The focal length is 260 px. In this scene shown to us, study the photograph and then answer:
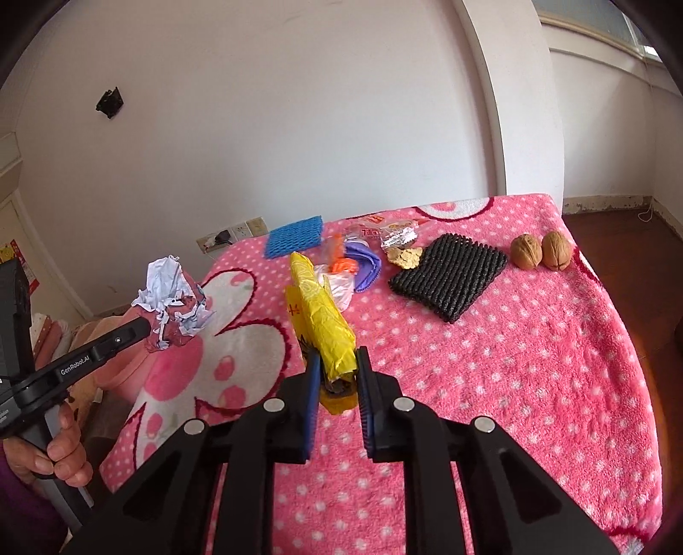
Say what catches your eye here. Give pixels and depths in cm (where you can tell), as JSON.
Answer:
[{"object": "yellow wrapper", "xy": [320, 320], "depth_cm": 12.6}, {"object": "black foam net", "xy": [448, 276]}, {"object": "pink dotted blanket", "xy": [512, 363], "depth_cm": 15.3}, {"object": "purple wrapper", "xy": [363, 263], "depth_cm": 26.4}, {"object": "foil wrapper", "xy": [397, 237], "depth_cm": 25.0}, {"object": "blue foam net", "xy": [295, 241]}]

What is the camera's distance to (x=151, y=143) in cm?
83.7

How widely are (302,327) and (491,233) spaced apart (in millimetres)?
240

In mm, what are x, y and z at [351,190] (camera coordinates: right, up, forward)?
(42, 377, 945)

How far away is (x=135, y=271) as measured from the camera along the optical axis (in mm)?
1461

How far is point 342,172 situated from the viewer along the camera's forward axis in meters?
0.901

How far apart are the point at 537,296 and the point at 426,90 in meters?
0.810

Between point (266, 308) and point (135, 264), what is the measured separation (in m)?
1.750

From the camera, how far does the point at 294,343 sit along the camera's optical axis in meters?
0.242

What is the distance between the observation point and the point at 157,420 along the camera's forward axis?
0.213 metres

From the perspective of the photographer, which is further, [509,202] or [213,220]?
[213,220]

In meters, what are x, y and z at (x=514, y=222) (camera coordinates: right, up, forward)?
(0.205, 0.079, 0.252)

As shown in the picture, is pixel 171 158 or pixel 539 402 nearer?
pixel 539 402

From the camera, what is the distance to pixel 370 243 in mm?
294

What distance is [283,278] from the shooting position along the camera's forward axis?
0.331 metres

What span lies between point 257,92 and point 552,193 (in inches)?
44.06

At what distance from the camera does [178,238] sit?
1207 millimetres

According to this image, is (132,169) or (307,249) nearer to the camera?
(307,249)
